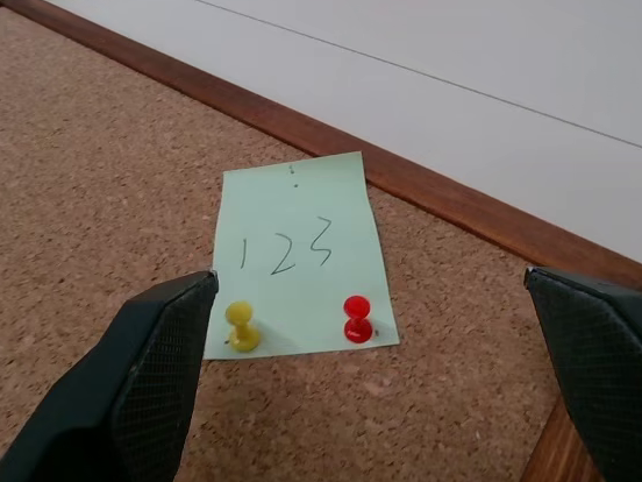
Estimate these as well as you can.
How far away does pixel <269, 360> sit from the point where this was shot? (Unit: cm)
Roughly 11.5 cm from the viewpoint.
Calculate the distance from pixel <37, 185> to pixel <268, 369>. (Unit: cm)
11.3 cm or so.
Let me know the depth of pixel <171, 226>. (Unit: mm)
Roughly 148 mm.
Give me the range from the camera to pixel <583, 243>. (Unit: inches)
Its depth is about 5.4 in.
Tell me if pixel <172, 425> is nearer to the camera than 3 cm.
Nope
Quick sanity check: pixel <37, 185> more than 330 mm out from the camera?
Nope
